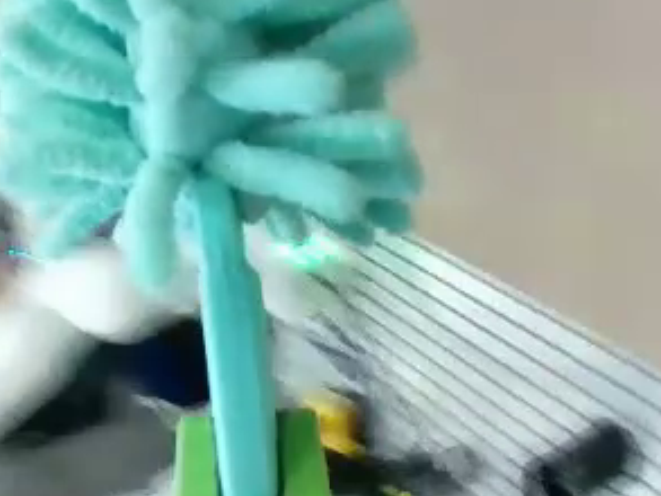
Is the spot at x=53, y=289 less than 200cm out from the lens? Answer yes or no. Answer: yes
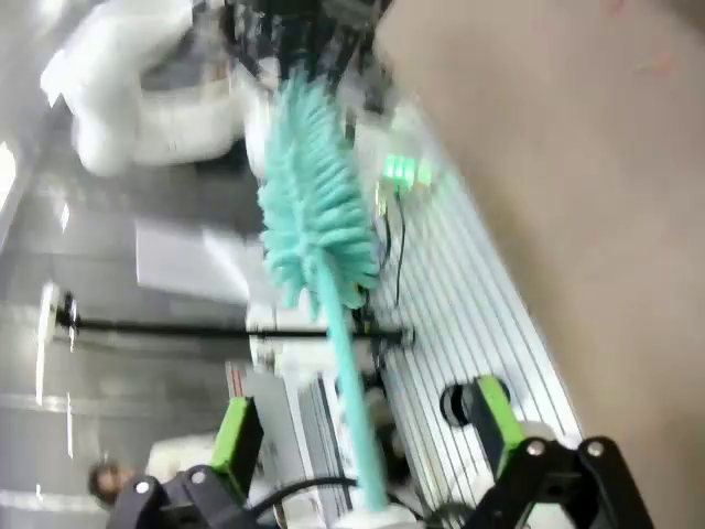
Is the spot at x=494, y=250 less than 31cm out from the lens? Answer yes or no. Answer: no
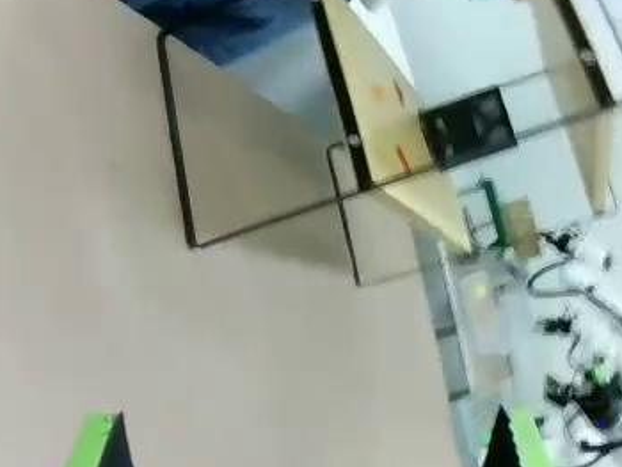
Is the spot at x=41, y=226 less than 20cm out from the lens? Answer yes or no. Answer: no
